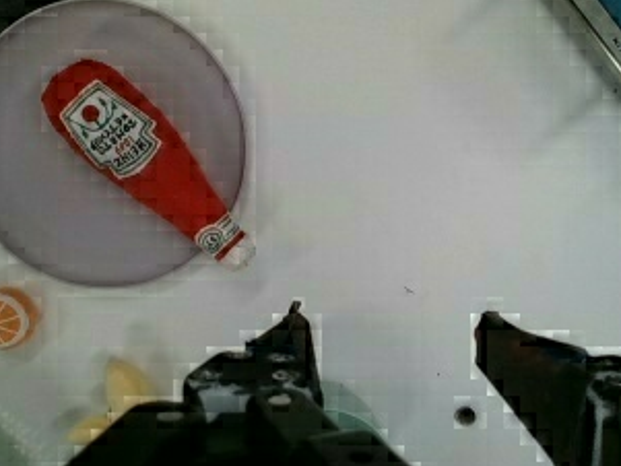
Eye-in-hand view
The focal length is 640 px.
I'd like the distance from the camera to the surface at (477,174). Answer in inches. No need to be exact. Return JSON. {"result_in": 20}
What depth does the camera see the desk at (444,170) at? Answer in inches. No need to be exact. Return JSON. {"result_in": 20}
Give me the range from the camera to the surface at (436,403). Answer in inches. No need to be exact. Return JSON. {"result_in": 20}
Could you estimate how far the surface at (417,201) is from the camera? Answer in inches. No need to be exact. Return JSON. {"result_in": 20}
camera to the surface at (316,295) distance pls
Answer in inches. No need to be exact. Return JSON. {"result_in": 20}
what depth is the surface at (436,201) at
Answer in inches. No need to be exact. Return JSON. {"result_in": 20}
I'd like the distance from the camera to the surface at (564,267). Answer in inches. No need to be exact. Return JSON. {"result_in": 20}
i need the depth for the surface at (153,335)
Answer in inches. No need to be exact. Return JSON. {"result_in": 20}
